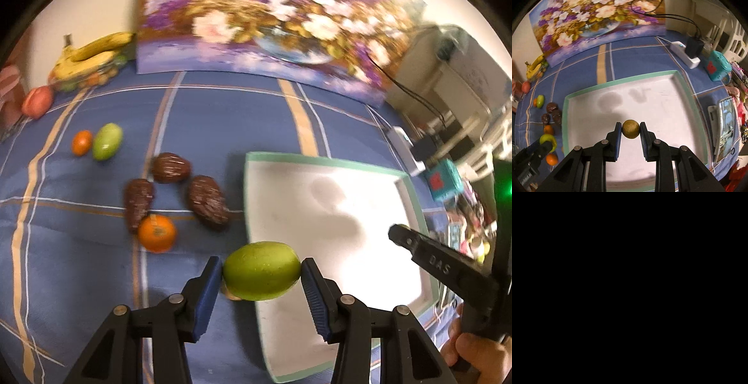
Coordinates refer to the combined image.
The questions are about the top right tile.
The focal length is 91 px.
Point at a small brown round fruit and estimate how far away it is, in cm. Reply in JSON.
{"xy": [630, 129], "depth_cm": 10.8}
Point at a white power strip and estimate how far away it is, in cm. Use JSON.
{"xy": [684, 54], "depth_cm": 21.8}
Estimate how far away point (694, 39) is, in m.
0.154
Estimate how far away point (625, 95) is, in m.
0.205
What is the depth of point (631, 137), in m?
0.109
